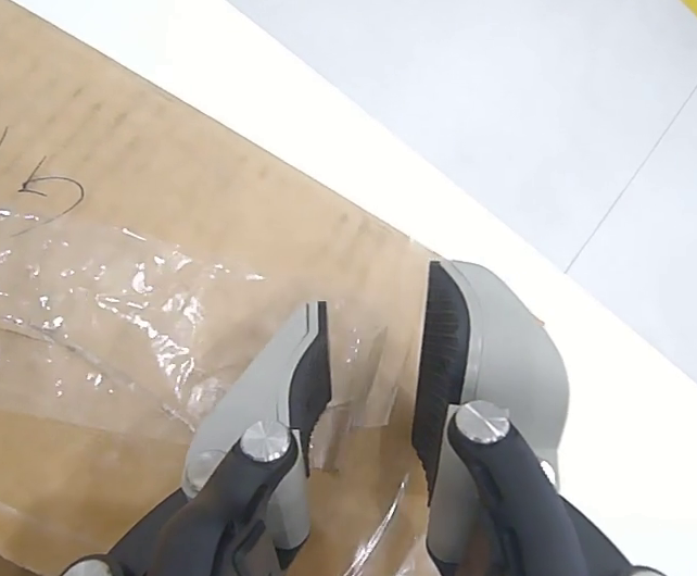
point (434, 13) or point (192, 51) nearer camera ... point (192, 51)
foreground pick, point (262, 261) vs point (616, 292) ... point (262, 261)
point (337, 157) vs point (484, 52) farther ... point (484, 52)
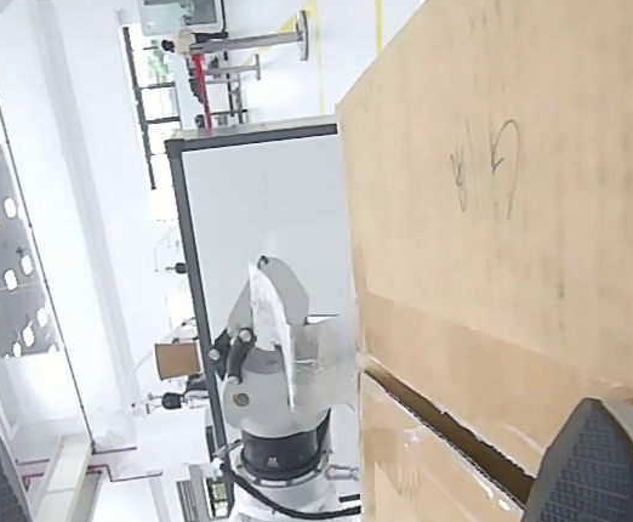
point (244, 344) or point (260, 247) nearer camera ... point (244, 344)
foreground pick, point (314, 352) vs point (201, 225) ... point (314, 352)
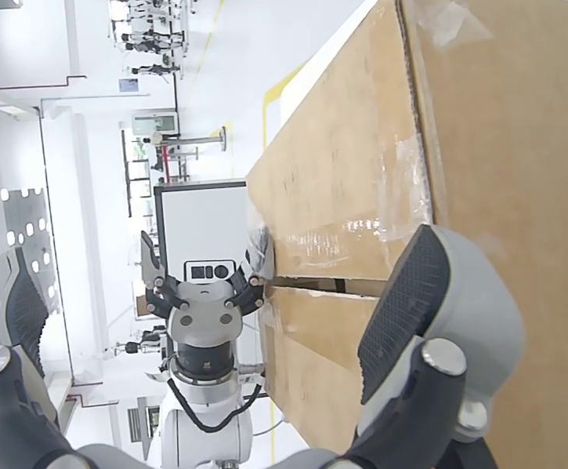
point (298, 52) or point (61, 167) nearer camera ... point (298, 52)
